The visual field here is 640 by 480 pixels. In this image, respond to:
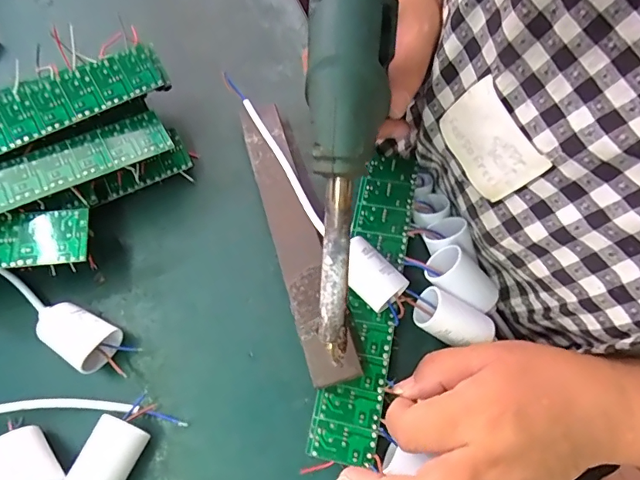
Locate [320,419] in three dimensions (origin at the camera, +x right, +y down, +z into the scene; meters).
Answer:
(0.000, 0.107, 0.267)

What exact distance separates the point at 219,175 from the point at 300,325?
0.136 metres

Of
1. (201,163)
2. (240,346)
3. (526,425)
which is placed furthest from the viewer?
(201,163)

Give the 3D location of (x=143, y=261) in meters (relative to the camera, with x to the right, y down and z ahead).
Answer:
(-0.126, 0.015, 0.321)

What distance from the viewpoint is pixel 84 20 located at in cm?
41.8

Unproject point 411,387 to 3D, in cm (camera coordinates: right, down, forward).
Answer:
(5.2, 8.3, 25.2)

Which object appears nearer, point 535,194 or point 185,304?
point 535,194

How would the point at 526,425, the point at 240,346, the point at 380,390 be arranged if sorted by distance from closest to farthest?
the point at 526,425
the point at 380,390
the point at 240,346

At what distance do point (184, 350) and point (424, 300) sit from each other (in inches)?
6.27

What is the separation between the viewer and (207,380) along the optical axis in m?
0.289

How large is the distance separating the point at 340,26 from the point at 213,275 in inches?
7.08

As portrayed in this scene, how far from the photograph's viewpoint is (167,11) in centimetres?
38.9

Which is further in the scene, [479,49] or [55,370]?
[55,370]

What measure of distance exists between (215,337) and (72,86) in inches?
7.77

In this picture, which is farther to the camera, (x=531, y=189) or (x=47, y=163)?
(x=47, y=163)

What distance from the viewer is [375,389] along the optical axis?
27.0 cm

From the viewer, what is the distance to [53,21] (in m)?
0.404

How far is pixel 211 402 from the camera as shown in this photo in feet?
0.934

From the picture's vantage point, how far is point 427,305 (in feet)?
0.933

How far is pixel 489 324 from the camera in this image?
273mm

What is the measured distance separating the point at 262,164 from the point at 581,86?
0.654 feet

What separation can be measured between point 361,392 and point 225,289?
0.113 metres

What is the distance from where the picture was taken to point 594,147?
20.1cm
